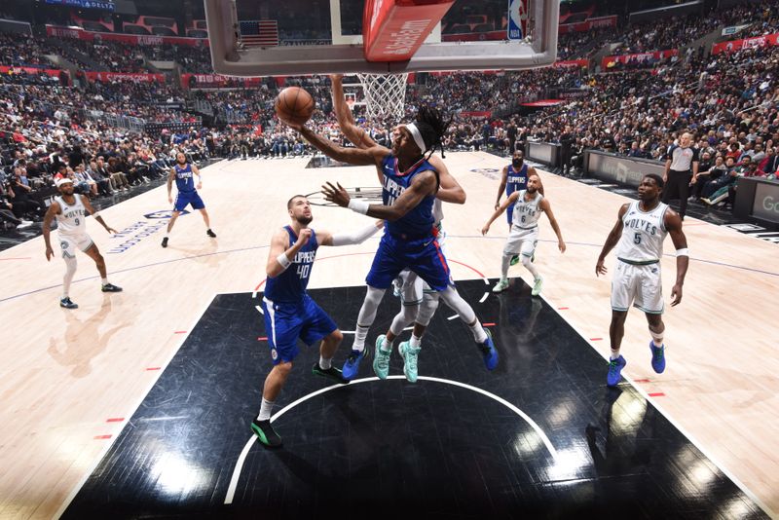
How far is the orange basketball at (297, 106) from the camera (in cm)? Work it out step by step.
Opposite edges: (274, 105), (314, 105)
True size ≈ 29.3 cm
Size in pixels = 314 − 274 = 40 px
Focal length ≈ 490 px
Depth = focal length × true size ÷ size in pixels = 490 × 29.3 ÷ 40 = 358.9 cm
